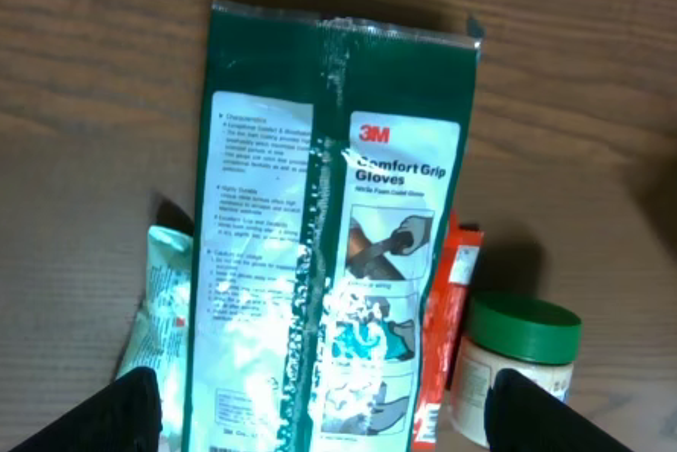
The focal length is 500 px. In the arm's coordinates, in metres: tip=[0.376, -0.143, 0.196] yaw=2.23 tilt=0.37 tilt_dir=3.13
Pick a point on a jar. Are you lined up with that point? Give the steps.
Jar: pixel (521, 337)
Going straight down, the gripper lands at: (242, 235)
Gap right in the image ≈ 0.155 m
Gap up in the image ≈ -0.062 m
Image right, in the arm's axes = (cos(yaw), sin(yaw)) = (cos(2.23), sin(2.23)) = (-0.612, 0.790)
Image up, in the arm's axes = (-sin(yaw), cos(yaw)) = (-0.790, -0.612)
Move = gap right × image right + gap up × image up = 0.155 × (-0.612, 0.790) + (-0.062) × (-0.790, -0.612) = (-0.046, 0.160) m
Target = tip + move = (0.376, -0.143) + (-0.046, 0.160) = (0.330, 0.017) m
Distance to move = √((-0.046)² + 0.160²) = 0.166 m
Lined up (within 0.02 m)? 0.166 ≥ 0.02, so no
